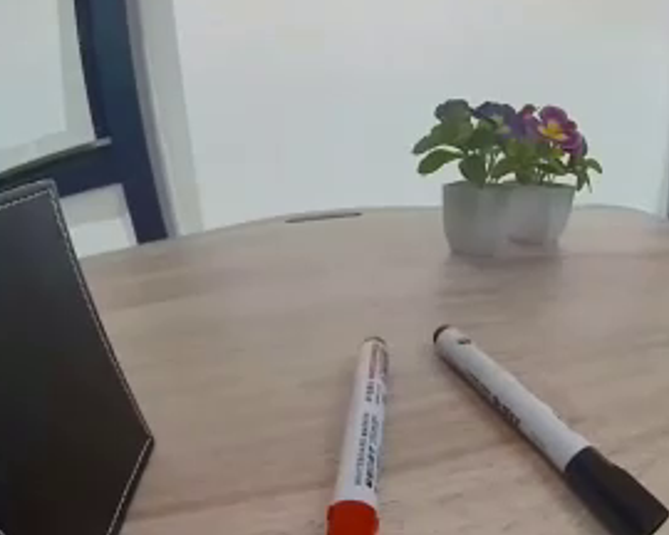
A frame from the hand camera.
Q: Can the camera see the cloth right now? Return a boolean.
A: false
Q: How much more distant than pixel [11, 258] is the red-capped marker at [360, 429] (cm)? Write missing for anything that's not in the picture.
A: About 4.3 centimeters.
